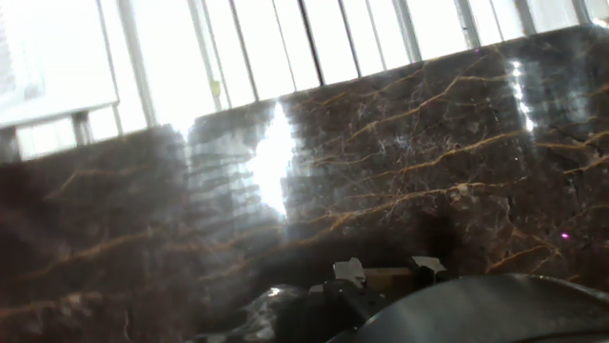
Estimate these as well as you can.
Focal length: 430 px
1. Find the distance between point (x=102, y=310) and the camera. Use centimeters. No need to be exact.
26 cm.
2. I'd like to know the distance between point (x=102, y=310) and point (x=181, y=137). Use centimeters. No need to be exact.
12 cm.
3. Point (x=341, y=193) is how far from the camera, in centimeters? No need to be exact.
28 cm.
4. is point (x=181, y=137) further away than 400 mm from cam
No.
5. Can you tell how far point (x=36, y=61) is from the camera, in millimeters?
271 mm.
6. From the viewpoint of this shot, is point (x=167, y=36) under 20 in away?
Yes.
